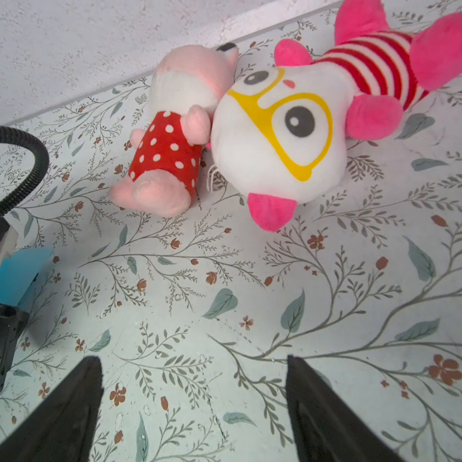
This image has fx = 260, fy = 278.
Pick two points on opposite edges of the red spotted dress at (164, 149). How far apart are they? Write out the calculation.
Real size ≈ 6.2 cm
Opposite edges: (140, 143), (199, 160)
Size in the image = √((199 - 140)² + (160 - 143)²) = 61 px
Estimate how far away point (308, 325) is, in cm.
19.8
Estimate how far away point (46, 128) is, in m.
0.499
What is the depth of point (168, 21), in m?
0.410
